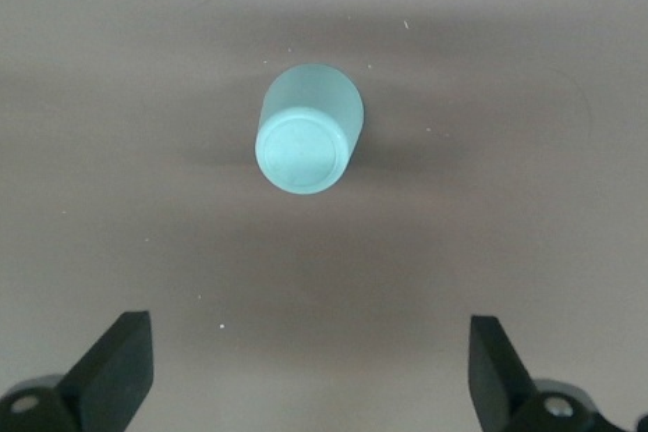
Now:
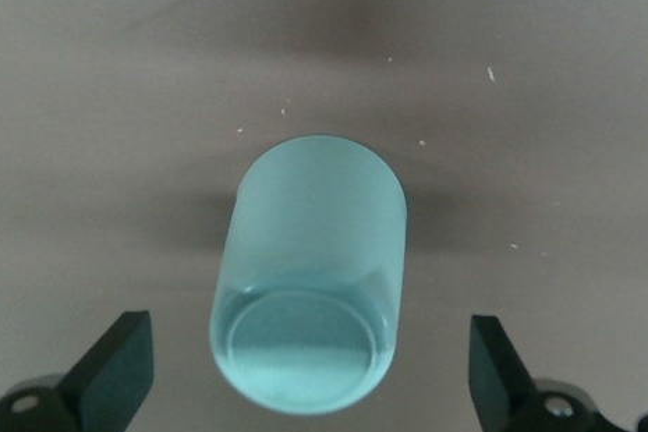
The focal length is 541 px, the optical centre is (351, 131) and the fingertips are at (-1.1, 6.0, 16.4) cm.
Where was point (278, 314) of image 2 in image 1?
[290, 133]
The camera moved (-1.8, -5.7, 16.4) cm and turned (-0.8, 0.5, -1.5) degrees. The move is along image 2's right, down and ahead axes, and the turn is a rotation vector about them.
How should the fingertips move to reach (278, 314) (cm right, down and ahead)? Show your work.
Same point in image 1: (290, 133)
Lens distortion: small
With the camera's turn undone = (290, 133) rotated by (0.8, -0.5, 1.5) degrees = (285, 124)
Parallax in y = 124 − 314 = -190 px
Pixels from centre = 124 − 131 = -7 px
Depth = (focal length × move down − pixels from centre × move ahead) / parallax = (541 × (-5.7) − (-7) × 16.4) / (-190) = (-3083.7 − (-114.8)) / (-190) = -2968.9 / (-190) = 15.6 cm
Right of the camera = (x − centre x) × depth / focal length = (278 − 351) × 15.6 / 541 = -2.1 cm
Down from the camera = (y − centre y) × depth / focal length = (314 − 131) × 15.6 / 541 = 5.3 cm
From the fingertips = (right, down, depth) − fingertips = (-2.1, 5.3, 15.6) − (-1.1, 6.0, 16.4) = (-1.0, -0.7, -0.8) cm
Between the fingers? yes
